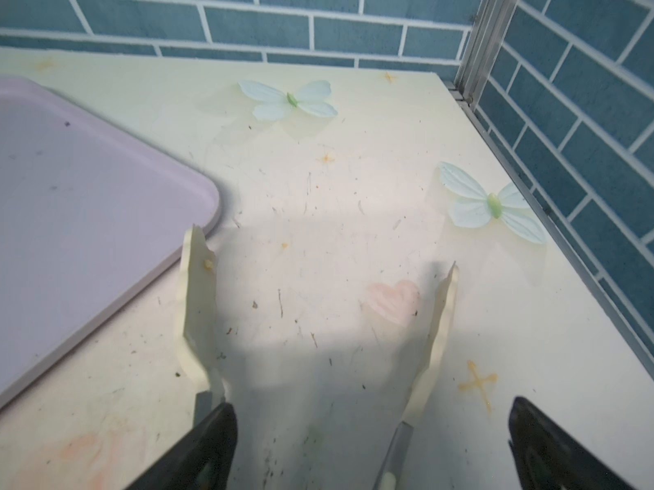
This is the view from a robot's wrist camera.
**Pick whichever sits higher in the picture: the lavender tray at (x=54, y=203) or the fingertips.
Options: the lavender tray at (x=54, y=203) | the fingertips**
the lavender tray at (x=54, y=203)

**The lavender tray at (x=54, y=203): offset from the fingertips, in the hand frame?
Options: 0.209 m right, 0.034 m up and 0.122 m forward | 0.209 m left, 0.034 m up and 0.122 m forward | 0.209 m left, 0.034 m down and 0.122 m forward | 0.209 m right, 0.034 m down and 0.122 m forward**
0.209 m left, 0.034 m up and 0.122 m forward

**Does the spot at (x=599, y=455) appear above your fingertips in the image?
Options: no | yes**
no

